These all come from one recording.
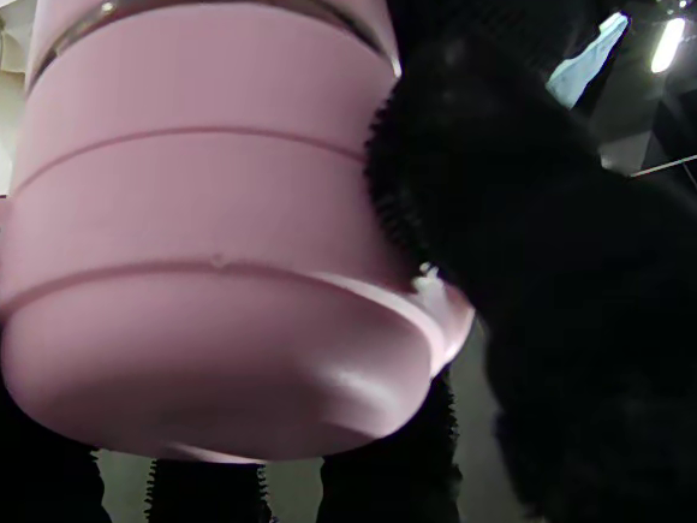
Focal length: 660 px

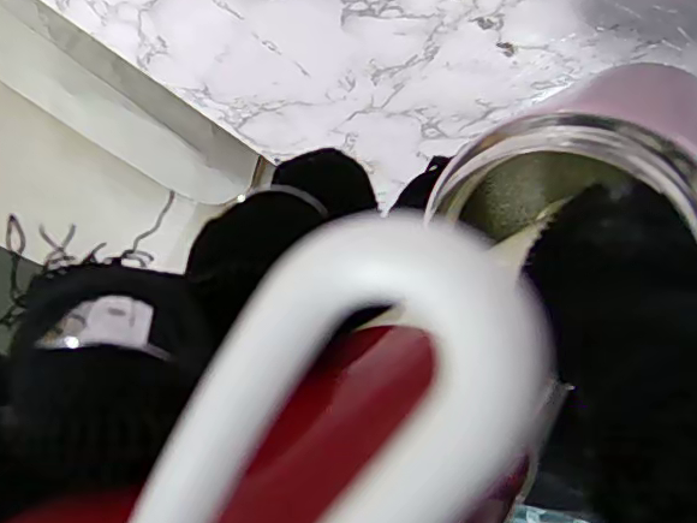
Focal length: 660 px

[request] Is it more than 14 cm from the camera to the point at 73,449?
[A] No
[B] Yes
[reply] A
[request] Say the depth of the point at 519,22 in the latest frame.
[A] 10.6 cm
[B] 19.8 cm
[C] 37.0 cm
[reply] C
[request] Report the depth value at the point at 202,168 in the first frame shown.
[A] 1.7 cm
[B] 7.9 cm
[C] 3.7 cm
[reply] B
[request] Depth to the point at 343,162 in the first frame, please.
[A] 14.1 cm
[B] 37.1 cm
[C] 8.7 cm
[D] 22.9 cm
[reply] C
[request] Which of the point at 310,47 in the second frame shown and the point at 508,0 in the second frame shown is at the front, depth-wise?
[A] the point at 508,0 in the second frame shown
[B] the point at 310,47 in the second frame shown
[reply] A
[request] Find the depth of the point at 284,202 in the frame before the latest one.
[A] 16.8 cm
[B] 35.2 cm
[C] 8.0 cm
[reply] C
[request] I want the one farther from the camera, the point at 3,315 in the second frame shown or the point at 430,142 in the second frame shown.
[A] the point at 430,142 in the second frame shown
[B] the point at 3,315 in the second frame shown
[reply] B
